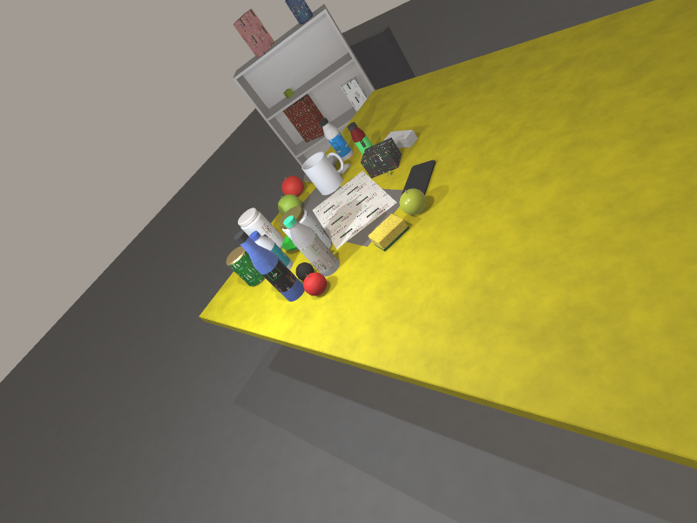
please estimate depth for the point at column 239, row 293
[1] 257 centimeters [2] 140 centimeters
2
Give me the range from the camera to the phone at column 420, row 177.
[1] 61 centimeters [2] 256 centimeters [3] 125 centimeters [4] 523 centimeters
3
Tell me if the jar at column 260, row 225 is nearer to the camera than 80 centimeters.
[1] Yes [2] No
2
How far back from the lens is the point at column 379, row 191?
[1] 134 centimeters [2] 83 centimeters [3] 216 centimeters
1
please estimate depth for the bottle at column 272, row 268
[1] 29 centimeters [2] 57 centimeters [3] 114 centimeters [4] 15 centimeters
3
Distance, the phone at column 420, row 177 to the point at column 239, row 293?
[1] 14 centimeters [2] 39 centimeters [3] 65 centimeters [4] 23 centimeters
3
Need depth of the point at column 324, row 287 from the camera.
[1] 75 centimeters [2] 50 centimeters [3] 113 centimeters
3
